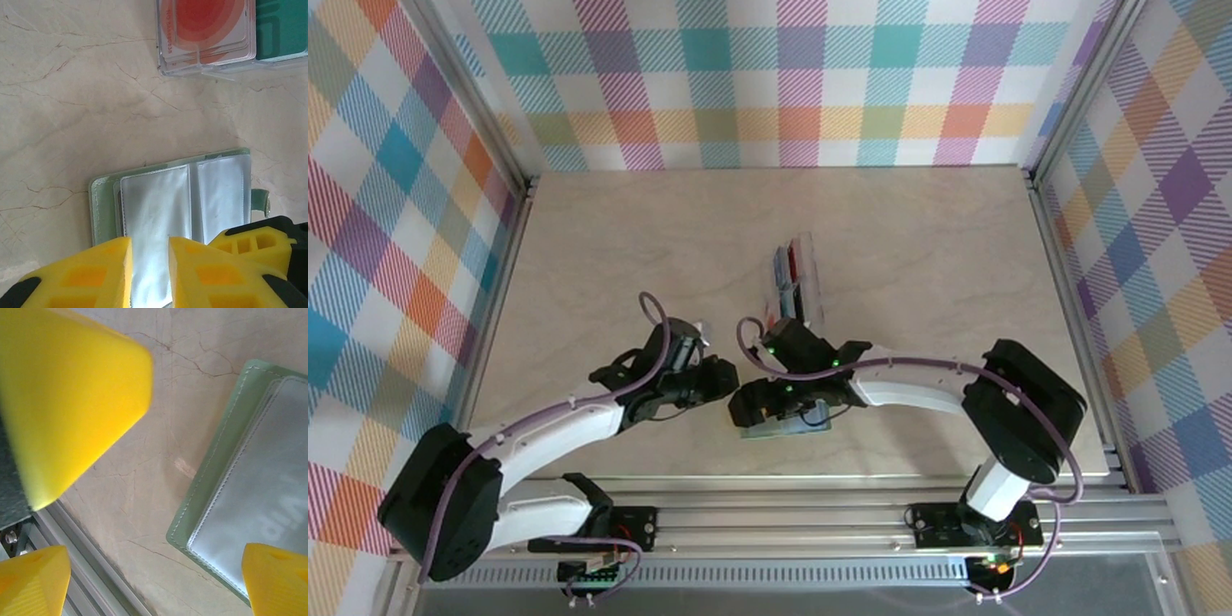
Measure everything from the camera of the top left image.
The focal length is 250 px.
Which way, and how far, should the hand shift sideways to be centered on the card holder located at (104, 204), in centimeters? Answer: 2.7 cm to the left.
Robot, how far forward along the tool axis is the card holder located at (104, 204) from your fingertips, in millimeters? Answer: 55 mm.
